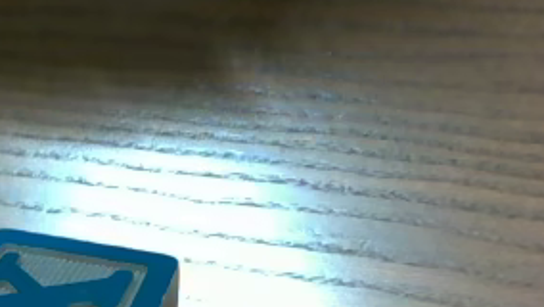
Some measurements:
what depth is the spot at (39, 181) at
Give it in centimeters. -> 15 centimeters
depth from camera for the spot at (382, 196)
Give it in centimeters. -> 15 centimeters
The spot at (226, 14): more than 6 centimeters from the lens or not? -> yes
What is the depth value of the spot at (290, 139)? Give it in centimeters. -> 14 centimeters
